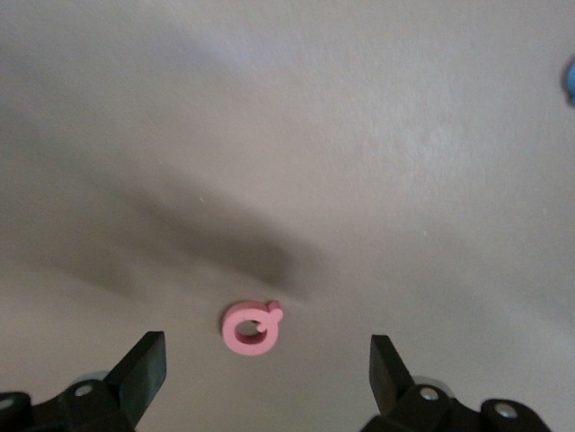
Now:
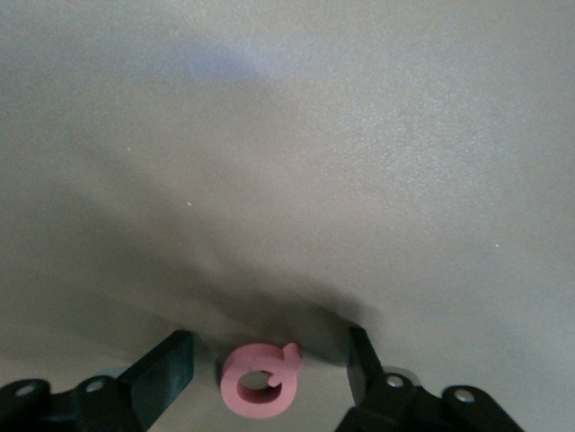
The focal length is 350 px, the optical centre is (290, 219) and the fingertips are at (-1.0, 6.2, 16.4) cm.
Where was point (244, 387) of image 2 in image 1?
[238, 333]
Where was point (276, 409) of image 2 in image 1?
[264, 348]
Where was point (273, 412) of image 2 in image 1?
[262, 350]
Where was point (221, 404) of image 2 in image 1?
[222, 344]
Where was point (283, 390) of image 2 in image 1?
[269, 335]
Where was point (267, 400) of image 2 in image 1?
[257, 341]
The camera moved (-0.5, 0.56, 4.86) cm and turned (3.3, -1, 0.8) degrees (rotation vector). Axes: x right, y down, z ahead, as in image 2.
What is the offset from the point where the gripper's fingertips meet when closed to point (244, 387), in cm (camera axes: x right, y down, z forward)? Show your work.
Same point in image 1: (238, 333)
Lens distortion: small
Without the rotation = (238, 333) rotated by (-3.3, 1, -0.8) degrees = (245, 356)
Disparity in y = 356 - 387 = -31 px
Pixels from centre = 356 - 219 = 137 px
Depth = (focal length * move down - pixels from centre * move ahead) / disparity = (350 * 0.56 - 137 * 4.86) / (-31) = (196 - 665.82) / (-31) = -469.82 / (-31) = 15.2 cm
Right of the camera = (x - centre x) * depth / focal length = (244 - 290) * 15.2 / 350 = -2.0 cm
Down from the camera = (y - centre y) * depth / focal length = (387 - 219) * 15.2 / 350 = 7.3 cm
From the fingertips = (right, down, depth) - fingertips = (-2.0, 7.3, 15.2) - (-1.0, 6.2, 16.4) = (-1.0, 1.1, -1.2) cm
Between the fingers? yes
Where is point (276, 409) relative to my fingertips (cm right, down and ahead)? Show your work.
Same point in image 1: (264, 348)
Lens distortion: small
Without the rotation = (264, 348) rotated by (-3.3, 1, -0.8) degrees = (272, 372)
Disparity in y = 372 - 409 = -37 px
Pixels from centre = 372 - 219 = 153 px
Depth = (focal length * move down - pixels from centre * move ahead) / disparity = (350 * 0.56 - 153 * 4.86) / (-37) = (196 - 743.58) / (-37) = -547.58 / (-37) = 14.8 cm
Right of the camera = (x - centre x) * depth / focal length = (276 - 290) * 14.8 / 350 = -0.6 cm
Down from the camera = (y - centre y) * depth / focal length = (409 - 219) * 14.8 / 350 = 8.0 cm
From the fingertips = (right, down, depth) - fingertips = (-0.6, 8.0, 14.8) - (-1.0, 6.2, 16.4) = (0.4, 1.8, -1.6) cm
Between the fingers? maybe
